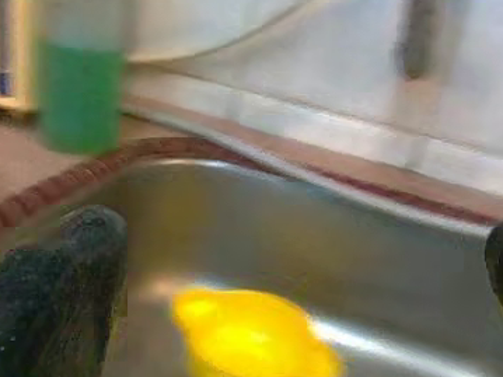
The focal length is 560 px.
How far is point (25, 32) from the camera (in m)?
0.411
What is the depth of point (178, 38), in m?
0.560
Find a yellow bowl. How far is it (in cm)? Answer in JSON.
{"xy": [257, 355], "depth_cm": 44.4}
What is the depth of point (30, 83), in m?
0.427
